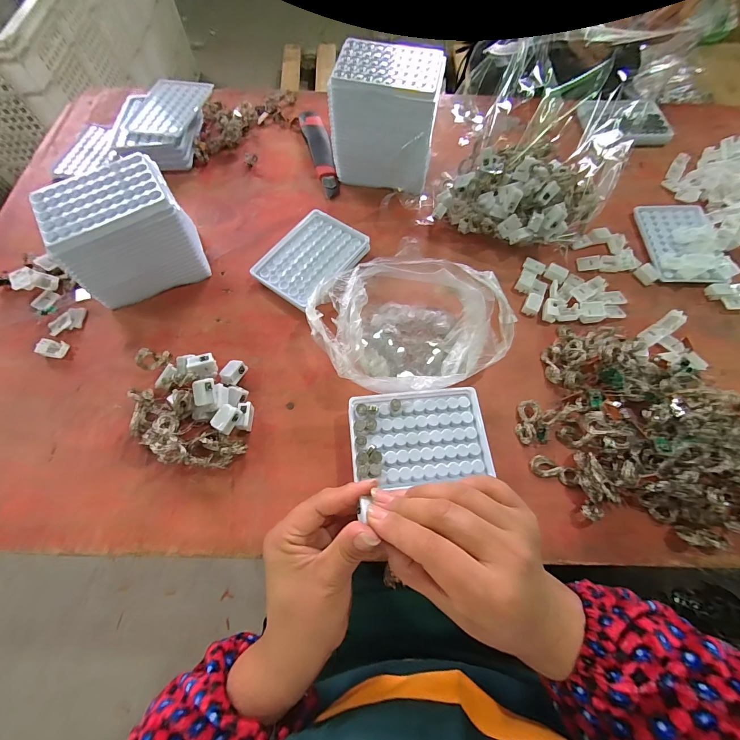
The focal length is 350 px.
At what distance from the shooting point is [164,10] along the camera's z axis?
1.21 metres

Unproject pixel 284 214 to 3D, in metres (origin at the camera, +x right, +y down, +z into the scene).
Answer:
(-0.120, -0.218, 0.490)

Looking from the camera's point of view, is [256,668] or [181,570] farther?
[181,570]

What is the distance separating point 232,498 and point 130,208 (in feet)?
1.03

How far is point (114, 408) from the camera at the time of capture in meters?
0.38

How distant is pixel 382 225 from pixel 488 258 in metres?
0.15

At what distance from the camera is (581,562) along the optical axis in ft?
1.06

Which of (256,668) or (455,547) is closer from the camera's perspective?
(455,547)

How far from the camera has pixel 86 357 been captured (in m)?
0.40

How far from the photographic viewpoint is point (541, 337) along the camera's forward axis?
0.42 meters

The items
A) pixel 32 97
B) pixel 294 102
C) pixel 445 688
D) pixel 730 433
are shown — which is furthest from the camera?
pixel 32 97

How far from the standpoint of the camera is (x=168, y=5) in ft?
4.06

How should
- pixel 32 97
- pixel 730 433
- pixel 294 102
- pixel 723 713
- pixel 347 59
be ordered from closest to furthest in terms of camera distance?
pixel 723 713
pixel 730 433
pixel 347 59
pixel 294 102
pixel 32 97

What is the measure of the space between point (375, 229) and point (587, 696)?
494 mm

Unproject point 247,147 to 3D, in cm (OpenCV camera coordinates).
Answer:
(-18.9, -34.3, 53.9)

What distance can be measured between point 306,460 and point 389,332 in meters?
0.17

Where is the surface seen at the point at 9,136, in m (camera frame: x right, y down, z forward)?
(-0.827, -0.536, 0.801)

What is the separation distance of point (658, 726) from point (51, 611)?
104.7 centimetres

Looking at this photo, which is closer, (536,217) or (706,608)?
(536,217)

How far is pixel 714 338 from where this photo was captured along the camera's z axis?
0.43 metres

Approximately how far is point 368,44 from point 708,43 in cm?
190.1

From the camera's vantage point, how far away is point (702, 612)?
641mm

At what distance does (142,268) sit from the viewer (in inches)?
15.84
